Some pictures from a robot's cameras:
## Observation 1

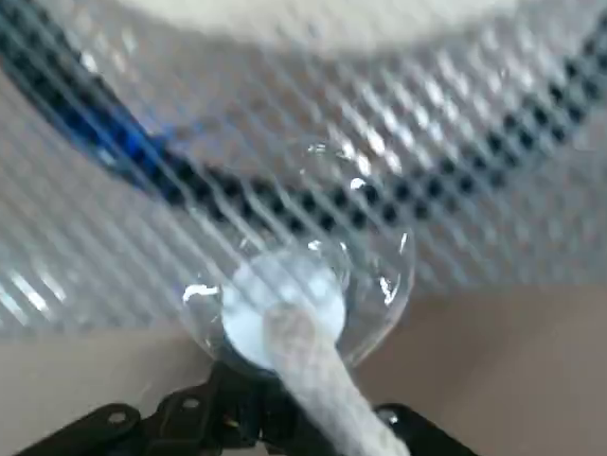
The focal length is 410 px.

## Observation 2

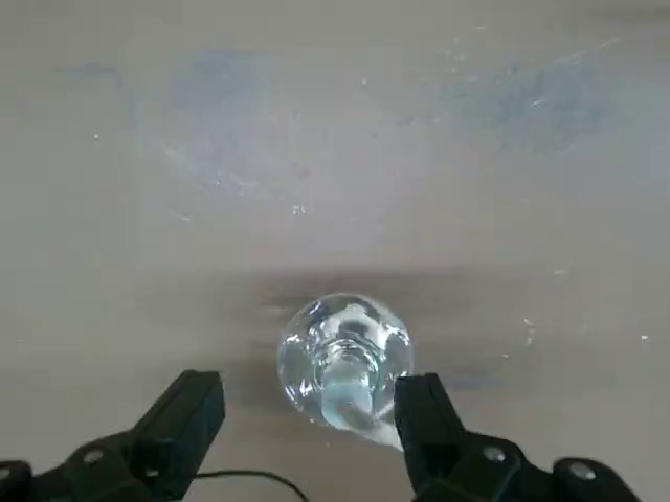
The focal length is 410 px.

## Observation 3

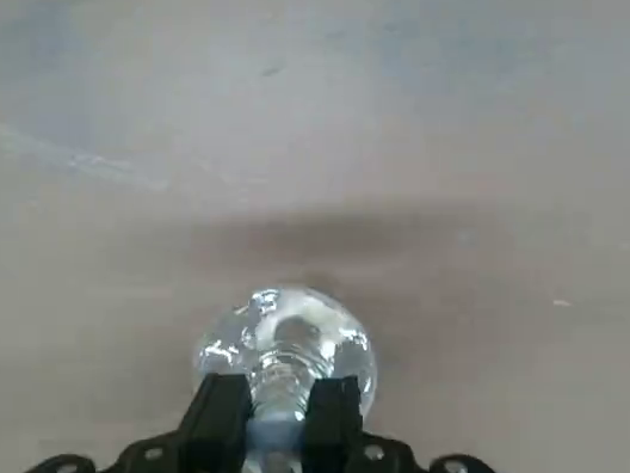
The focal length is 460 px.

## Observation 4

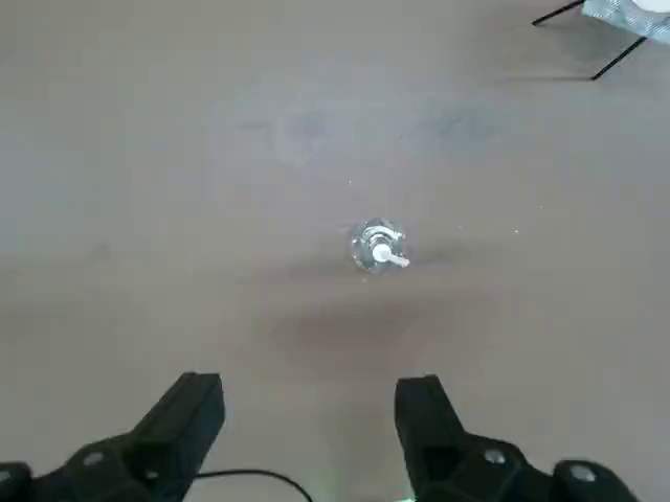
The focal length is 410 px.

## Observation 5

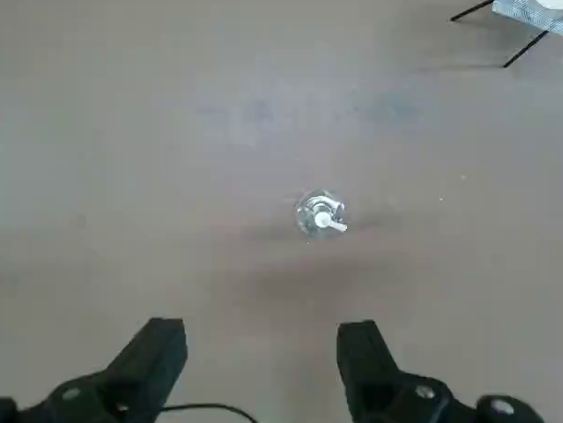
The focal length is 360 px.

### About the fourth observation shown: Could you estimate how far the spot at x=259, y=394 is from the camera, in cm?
64.7

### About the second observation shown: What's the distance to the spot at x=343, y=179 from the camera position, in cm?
26.5

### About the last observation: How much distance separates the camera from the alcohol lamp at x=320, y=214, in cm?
52.6

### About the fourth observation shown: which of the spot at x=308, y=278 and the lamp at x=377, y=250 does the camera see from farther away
spot at x=308, y=278

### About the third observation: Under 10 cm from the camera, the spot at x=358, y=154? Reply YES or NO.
NO

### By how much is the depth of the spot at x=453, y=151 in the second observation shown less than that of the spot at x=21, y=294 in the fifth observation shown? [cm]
37.5

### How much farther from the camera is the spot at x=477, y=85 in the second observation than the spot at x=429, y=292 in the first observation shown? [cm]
9.0

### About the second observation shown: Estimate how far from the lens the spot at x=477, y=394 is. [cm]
27.9

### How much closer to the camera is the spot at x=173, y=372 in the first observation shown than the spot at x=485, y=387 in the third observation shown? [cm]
12.0

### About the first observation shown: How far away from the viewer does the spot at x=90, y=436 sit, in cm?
8.9

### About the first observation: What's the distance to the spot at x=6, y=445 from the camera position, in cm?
17.6

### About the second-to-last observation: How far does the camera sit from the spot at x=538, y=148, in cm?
57.6

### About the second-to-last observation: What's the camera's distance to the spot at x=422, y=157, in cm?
57.8

